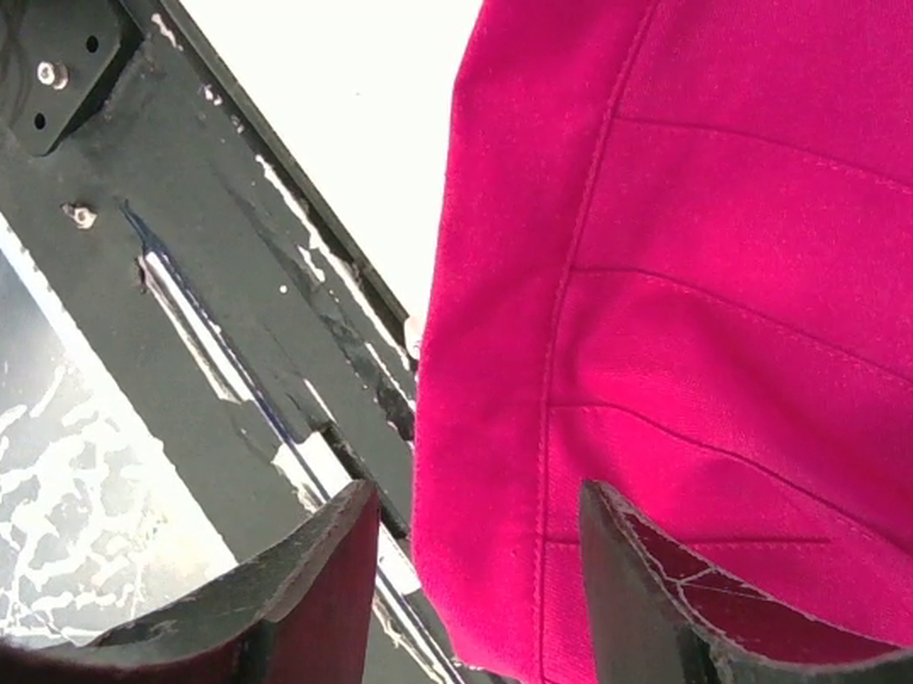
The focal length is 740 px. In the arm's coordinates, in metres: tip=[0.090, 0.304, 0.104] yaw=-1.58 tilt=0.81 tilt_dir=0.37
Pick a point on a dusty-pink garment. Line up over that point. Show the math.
Dusty-pink garment: pixel (820, 310)
Spot straight below the gripper: (563, 437)
Gap right in the image ~ 0.065 m
Gap up in the image ~ 0.037 m
Image right, in the arm's axes = (cos(yaw), sin(yaw)) = (cos(-1.58), sin(-1.58)) = (-0.009, -1.000)
Image up, in the arm's axes = (-sin(yaw), cos(yaw)) = (1.000, -0.009)
Move = gap right * image right + gap up * image up = 0.065 * (-0.009, -1.000) + 0.037 * (1.000, -0.009) = (0.036, -0.065) m
New position = tip + move = (0.090, 0.304) + (0.036, -0.065) = (0.126, 0.239) m
Length of the move = sqrt(0.036**2 + (-0.065)**2) = 0.074 m
Lined up already (within 0.02 m)? 0.074 >= 0.02, so no
